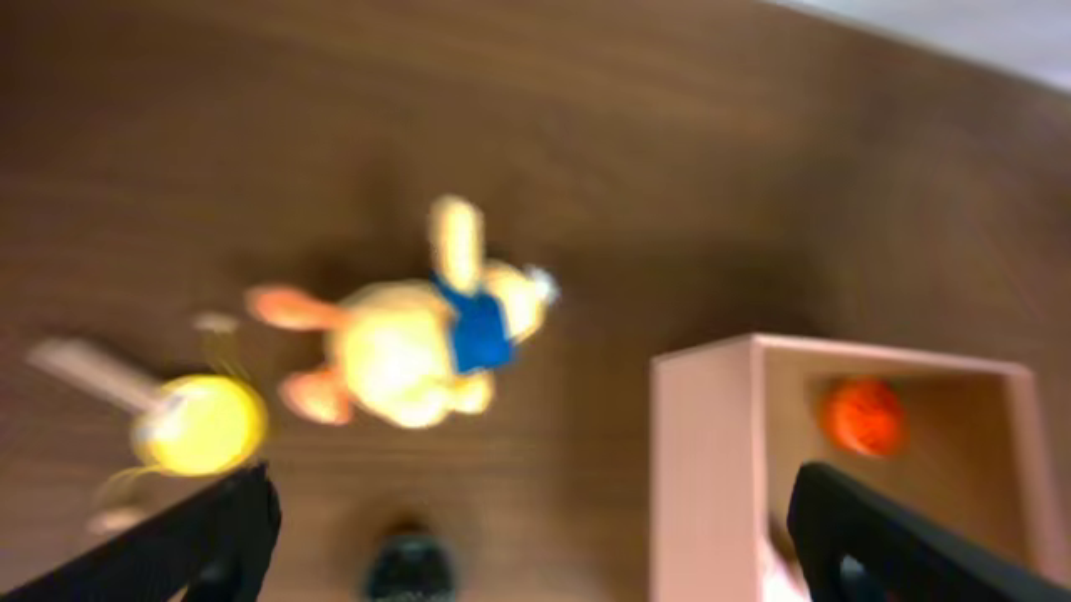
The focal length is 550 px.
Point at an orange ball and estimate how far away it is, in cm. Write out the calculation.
Position in the image: (864, 412)
Edge pixels: (824, 417), (902, 417)
Span in the image = 902 - 824 = 78 px
Actual span: about 5.2 cm
Distance from the camera = focal length * actual span / span in the image = 550 * 5.2 / 78 = 36.7 cm
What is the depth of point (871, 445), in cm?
37.1
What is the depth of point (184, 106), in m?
0.324
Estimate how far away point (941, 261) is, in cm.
45.7
